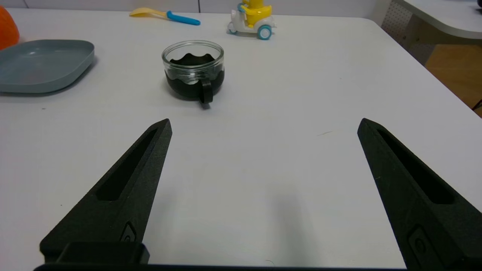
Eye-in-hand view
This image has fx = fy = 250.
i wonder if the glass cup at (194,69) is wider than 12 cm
No
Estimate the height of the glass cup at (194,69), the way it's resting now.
Approximately 5.1 cm
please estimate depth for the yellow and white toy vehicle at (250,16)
Approximately 44.2 cm
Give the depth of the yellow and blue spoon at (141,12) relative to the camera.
Approximately 54.0 cm
